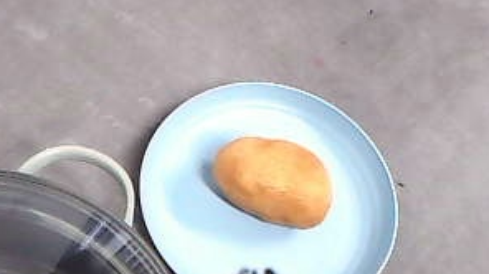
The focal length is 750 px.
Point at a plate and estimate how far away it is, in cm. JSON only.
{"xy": [205, 236], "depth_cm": 55.6}
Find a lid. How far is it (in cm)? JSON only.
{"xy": [0, 248], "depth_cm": 40.7}
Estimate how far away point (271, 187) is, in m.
0.529
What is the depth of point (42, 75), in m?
0.604
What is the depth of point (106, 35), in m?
0.637
